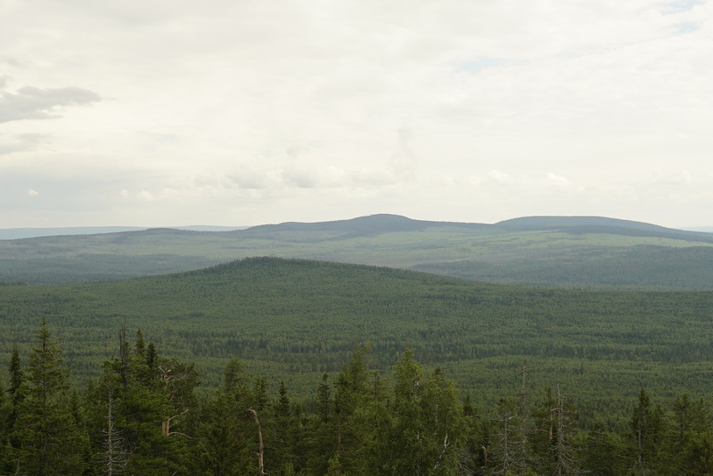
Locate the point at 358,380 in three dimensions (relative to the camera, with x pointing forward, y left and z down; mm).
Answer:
(43311, -48, 8545)

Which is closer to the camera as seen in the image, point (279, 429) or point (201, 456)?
point (201, 456)

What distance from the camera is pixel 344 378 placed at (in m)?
41.3

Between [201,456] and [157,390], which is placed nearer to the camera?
[201,456]

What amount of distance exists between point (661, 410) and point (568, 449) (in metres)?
13.8

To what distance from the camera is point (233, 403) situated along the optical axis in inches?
1705

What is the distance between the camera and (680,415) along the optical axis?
48.0 m

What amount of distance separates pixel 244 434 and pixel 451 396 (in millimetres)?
13697

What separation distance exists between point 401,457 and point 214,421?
434 inches

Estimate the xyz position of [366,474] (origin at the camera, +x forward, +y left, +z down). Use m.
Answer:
(31.22, -0.39, 10.31)

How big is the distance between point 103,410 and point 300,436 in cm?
1255

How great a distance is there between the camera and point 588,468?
5751 centimetres

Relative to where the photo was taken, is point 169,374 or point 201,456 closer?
point 201,456

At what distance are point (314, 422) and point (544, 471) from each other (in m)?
14.7

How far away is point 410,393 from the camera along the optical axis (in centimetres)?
2993

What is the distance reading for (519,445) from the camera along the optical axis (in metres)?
43.7

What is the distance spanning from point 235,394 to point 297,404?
15.6 ft

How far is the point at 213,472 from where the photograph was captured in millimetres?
32995

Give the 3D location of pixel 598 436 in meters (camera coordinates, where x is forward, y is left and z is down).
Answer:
(59.75, -19.36, 16.24)

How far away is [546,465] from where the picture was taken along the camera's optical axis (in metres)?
45.2

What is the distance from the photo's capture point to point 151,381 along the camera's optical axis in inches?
1682
